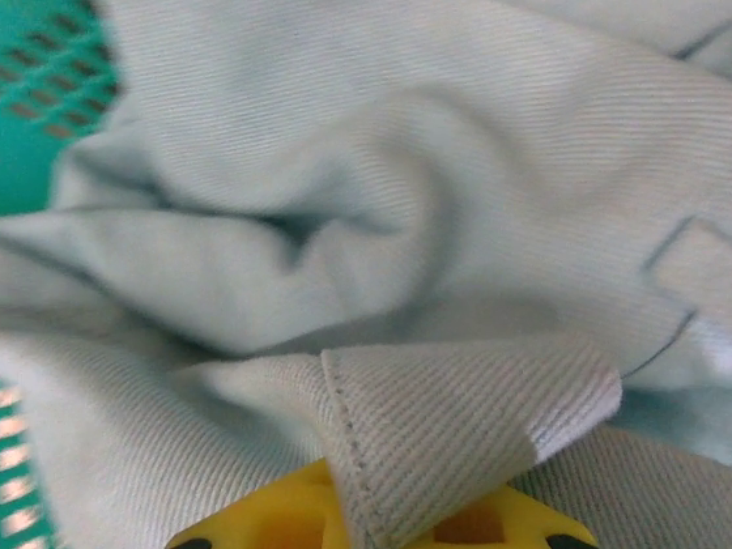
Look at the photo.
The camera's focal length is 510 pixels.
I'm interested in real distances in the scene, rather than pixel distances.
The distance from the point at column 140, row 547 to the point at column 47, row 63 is 154 mm.
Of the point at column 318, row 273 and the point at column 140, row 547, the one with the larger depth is the point at column 318, row 273.
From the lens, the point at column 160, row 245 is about 141 mm away.
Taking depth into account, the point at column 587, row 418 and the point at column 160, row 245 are 116 mm apart.
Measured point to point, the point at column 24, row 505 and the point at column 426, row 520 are 175 mm apart.
